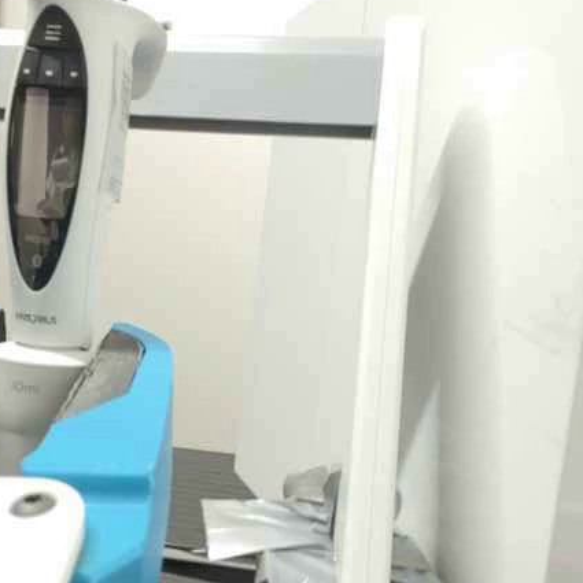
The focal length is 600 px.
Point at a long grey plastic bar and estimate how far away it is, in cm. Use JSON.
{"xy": [301, 87], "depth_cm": 31.3}
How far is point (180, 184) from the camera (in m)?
1.11
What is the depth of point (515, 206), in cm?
29.5
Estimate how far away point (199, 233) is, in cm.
110.8
